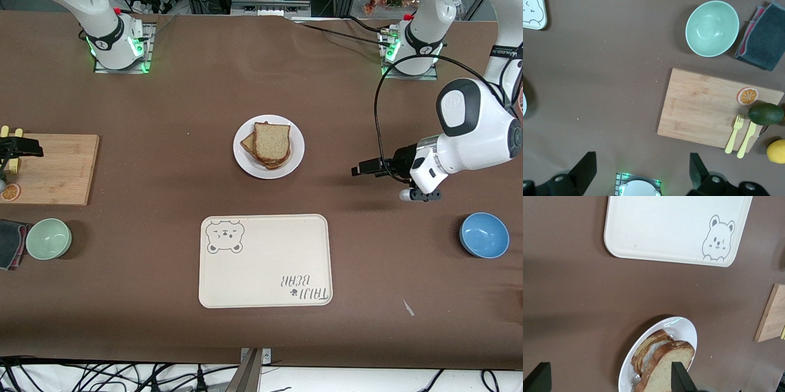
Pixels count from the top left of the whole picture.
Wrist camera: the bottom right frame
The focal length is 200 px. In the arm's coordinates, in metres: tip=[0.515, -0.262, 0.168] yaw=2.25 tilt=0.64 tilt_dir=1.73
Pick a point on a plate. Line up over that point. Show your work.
Plate: pixel (628, 381)
Where the gripper would land: (554, 296)
Error right in the image ≈ 0.115 m
Error up in the image ≈ -0.219 m
Image right, in the arm's axes = (cos(yaw), sin(yaw)) = (cos(2.25), sin(2.25)) = (-0.628, 0.778)
Image up, in the arm's axes = (-sin(yaw), cos(yaw)) = (-0.778, -0.628)
Move = error right × image right + error up × image up = 0.115 × (-0.628, 0.778) + (-0.219) × (-0.778, -0.628) = (0.098, 0.227) m
New position = tip + move = (0.515, -0.262) + (0.098, 0.227) = (0.613, -0.035) m
Distance to move = √(0.098² + 0.227²) = 0.247 m
Already lined up (within 0.02 m)? 0.247 ≥ 0.02, so no
